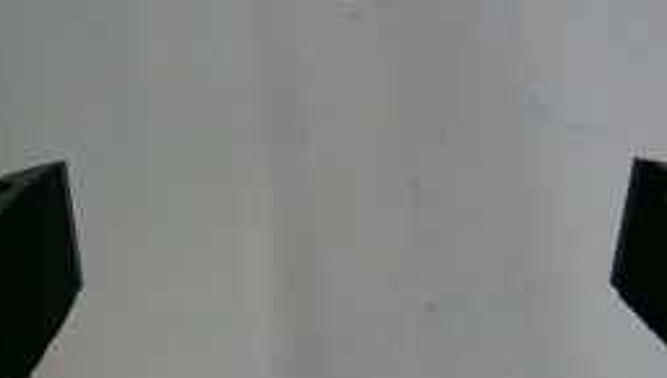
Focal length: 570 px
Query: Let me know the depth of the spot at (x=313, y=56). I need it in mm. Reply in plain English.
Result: Roughly 264mm.
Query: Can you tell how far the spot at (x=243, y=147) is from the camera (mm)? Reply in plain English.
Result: I'd say 262mm.
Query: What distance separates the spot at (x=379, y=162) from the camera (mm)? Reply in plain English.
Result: Somewhere near 273mm.
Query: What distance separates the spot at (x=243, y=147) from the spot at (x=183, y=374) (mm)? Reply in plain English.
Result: The distance is about 109mm.
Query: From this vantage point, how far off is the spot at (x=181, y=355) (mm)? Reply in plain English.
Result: It's about 264mm away.
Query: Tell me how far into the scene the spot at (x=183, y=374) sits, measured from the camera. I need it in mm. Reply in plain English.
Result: The depth is 265mm.
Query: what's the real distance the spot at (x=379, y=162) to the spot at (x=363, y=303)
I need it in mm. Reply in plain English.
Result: Roughly 67mm.
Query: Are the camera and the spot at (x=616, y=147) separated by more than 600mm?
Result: Nope
